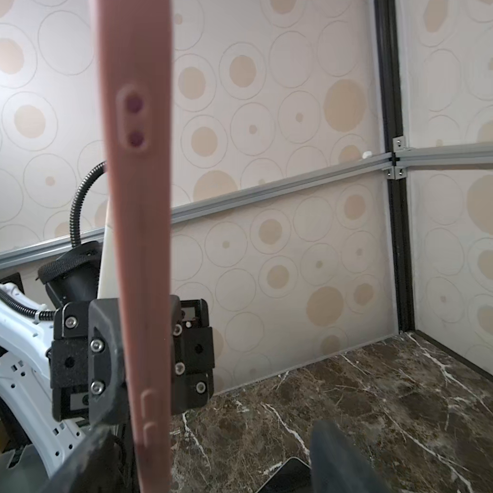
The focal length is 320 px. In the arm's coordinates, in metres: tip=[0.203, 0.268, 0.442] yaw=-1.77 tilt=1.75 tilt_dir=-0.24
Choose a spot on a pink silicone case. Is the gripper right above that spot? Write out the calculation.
Pink silicone case: at (131, 7)
Spot straight below the gripper: below the picture
Gap right in the picture ≈ 0.006 m
Gap up in the picture ≈ -0.025 m (as if seen from straight overhead; perspective puts the point's pixel above the landing spot)
Picture right, in the arm's axes = (cos(yaw), sin(yaw)) = (cos(-1.77), sin(-1.77)) = (-0.198, -0.980)
Picture up, in the arm's axes = (-sin(yaw), cos(yaw)) = (0.980, -0.198)
Move = gap right × picture right + gap up × picture up = 0.006 × (-0.198, -0.980) + (-0.025) × (0.980, -0.198) = (-0.026, -0.001) m
New position = tip + move = (0.203, 0.268) + (-0.026, -0.001) = (0.177, 0.267) m
Distance to move = √((-0.026)² + (-0.001)²) = 0.026 m
Lined up (within 0.02 m)? 0.026 ≥ 0.02, so no
